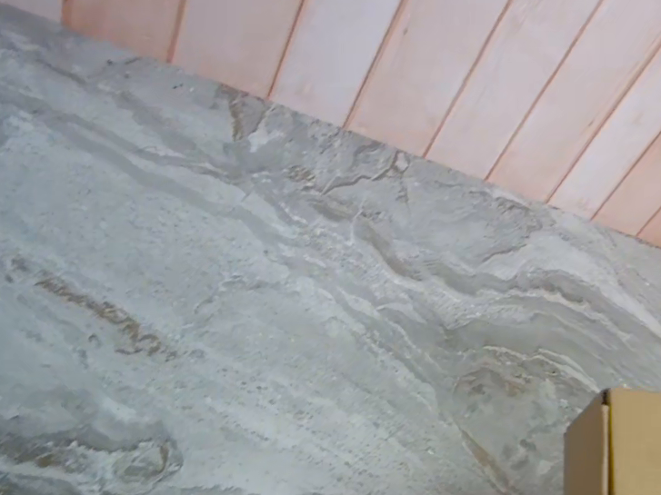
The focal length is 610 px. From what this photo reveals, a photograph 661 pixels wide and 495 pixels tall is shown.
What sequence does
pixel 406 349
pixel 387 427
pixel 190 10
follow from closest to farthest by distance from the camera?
pixel 387 427, pixel 406 349, pixel 190 10

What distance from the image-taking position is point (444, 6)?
476 mm

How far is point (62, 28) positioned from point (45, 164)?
124mm

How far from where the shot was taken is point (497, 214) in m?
0.544

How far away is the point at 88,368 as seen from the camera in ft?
1.068

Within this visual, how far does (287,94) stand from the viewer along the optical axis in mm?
520

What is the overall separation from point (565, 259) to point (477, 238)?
0.333ft

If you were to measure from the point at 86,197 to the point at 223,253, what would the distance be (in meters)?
0.075

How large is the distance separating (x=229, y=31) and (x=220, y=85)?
0.121 feet

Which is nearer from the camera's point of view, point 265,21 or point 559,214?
point 265,21

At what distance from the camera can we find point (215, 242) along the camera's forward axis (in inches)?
15.87

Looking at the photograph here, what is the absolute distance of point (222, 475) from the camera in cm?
31.0

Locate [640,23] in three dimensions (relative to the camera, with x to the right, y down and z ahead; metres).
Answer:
(0.258, -0.177, 0.485)

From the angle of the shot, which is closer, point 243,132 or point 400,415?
point 400,415

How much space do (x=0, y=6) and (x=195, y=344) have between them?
0.840 feet

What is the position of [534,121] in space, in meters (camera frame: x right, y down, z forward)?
(0.185, -0.107, 0.542)

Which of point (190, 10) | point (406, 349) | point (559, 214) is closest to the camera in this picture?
point (406, 349)

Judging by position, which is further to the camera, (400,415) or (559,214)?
(559,214)

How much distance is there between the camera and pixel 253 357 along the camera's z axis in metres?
0.360

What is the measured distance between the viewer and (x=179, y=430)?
0.319 m

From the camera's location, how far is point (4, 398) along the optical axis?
0.304m

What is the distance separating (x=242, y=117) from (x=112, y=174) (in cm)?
11.3

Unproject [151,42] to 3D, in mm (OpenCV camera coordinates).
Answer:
(-116, -131, 492)
